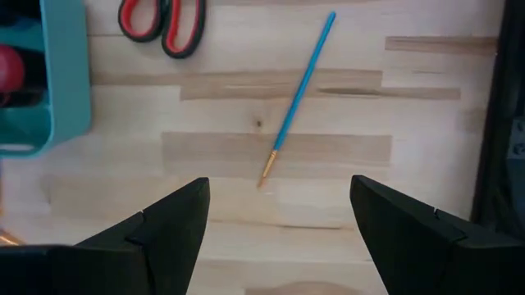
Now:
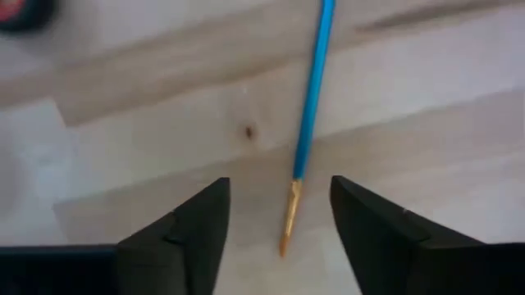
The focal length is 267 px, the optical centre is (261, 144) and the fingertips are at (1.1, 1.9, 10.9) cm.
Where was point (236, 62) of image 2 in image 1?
[261, 91]
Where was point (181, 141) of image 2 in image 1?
[227, 119]
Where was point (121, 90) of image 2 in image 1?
[208, 90]
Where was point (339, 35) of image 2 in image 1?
[309, 90]
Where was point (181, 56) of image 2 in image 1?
[238, 82]
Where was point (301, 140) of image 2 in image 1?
[281, 132]
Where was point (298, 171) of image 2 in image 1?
[276, 146]
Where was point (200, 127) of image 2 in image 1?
[237, 115]
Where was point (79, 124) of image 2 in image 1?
[185, 99]
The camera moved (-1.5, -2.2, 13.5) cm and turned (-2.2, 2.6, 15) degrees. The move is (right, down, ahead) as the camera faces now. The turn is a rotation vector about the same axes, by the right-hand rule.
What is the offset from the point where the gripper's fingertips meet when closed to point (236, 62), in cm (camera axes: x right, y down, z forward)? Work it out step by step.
Same point in image 1: (261, 91)
Lens distortion: small, but there's too little parallax to triangulate reliably
Depth ≈ 11.0 cm
Right of the camera = (x - centre x) * depth / focal length = (236 - 261) * 11.0 / 267 = -1.0 cm
Down from the camera = (y - centre y) * depth / focal length = (62 - 144) * 11.0 / 267 = -3.4 cm
From the fingertips = (right, down, depth) - fingertips = (-1.0, -3.4, 11.0) - (1.1, 1.9, 10.9) = (-2.1, -5.3, 0.1) cm
Would the fingertips close on that exact spot? no
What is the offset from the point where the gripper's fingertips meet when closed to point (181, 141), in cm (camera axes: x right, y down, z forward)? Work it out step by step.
Same point in image 1: (227, 119)
Lens distortion: small
Without the rotation = (227, 119) rotated by (2.2, -2.6, -15) degrees = (208, 120)
Disparity in x = 208 - 181 = 27 px
Pixels from centre = 208 - 261 = -53 px
Depth = (focal length * move right - pixels from centre * move ahead) / disparity = (267 * (-1.5) - (-53) * 13.5) / 27 = (-400.5 - (-715.5)) / 27 = 315 / 27 = 11.7 cm
Right of the camera = (x - centre x) * depth / focal length = (181 - 261) * 11.7 / 267 = -3.5 cm
Down from the camera = (y - centre y) * depth / focal length = (141 - 144) * 11.7 / 267 = -0.1 cm
From the fingertips = (right, down, depth) - fingertips = (-3.5, -0.1, 11.7) - (1.1, 1.9, 10.9) = (-4.6, -2.0, 0.8) cm
Would the fingertips close on that exact spot? maybe
